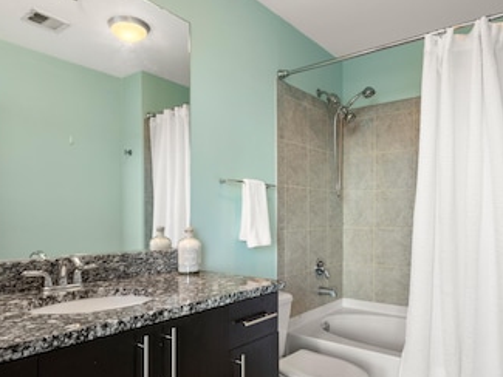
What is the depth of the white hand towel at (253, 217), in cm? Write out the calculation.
Edges: (255, 179), (255, 248)
Real size ≈ 37.7 cm
Apparent size = 248 - 179 = 69 px
Focal length ≈ 370 px
Depth = focal length * real size / apparent size = 370 * 37.7 / 69 = 202.2 cm
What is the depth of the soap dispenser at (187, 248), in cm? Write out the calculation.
Edges: (188, 227), (190, 274)
Real size ≈ 21.1 cm
Apparent size = sqrt((190 - 188)^2 + (274 - 227)^2) = 47 px
Depth = focal length * real size / apparent size = 370 * 21.1 / 47 = 166.1 cm
